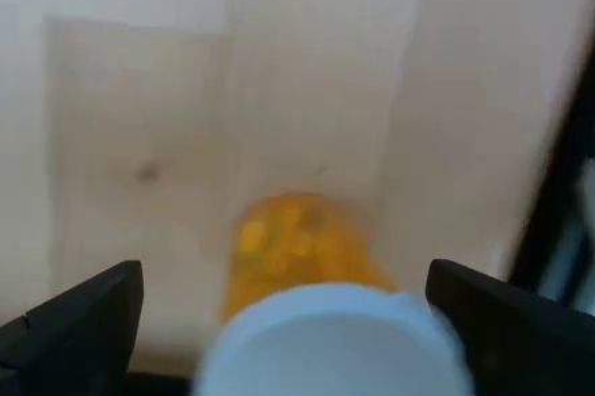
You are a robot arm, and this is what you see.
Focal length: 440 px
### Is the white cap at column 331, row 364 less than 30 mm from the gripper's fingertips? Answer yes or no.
No

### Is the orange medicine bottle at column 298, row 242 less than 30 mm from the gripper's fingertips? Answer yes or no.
Yes

